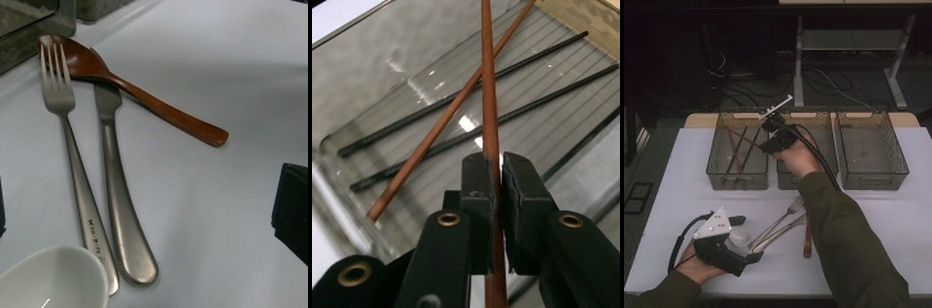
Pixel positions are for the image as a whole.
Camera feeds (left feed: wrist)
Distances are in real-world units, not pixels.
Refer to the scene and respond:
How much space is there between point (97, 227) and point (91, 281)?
37 mm

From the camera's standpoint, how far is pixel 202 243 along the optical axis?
0.518 ft

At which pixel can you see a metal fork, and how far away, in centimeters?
[75, 167], 16.8 centimeters

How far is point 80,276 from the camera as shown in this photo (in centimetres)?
11.3

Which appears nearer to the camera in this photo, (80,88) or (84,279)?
(84,279)

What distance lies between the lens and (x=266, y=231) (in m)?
0.17

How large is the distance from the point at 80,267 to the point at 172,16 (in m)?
0.35

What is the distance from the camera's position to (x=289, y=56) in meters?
0.35

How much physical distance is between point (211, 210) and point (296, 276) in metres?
0.05

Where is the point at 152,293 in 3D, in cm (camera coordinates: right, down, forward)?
(-0.1, 6.6, 13.3)

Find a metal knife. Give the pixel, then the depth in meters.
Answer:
(117, 193), 0.162 meters

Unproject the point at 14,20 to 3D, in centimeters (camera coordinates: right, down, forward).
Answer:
(-11.1, -10.6, 20.8)

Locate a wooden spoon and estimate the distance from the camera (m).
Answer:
[149,99], 0.225 m

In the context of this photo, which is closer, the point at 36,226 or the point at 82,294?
the point at 82,294

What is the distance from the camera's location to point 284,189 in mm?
84

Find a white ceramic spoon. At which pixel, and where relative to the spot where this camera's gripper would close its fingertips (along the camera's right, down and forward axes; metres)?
(46, 283), offset (-0.040, 0.049, 0.003)

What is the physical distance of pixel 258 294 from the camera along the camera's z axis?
0.15 metres

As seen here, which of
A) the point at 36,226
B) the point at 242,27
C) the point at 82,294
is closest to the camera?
the point at 82,294

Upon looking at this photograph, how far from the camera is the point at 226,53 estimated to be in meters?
0.32

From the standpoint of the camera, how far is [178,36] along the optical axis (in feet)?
1.09

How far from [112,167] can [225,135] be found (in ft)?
0.30
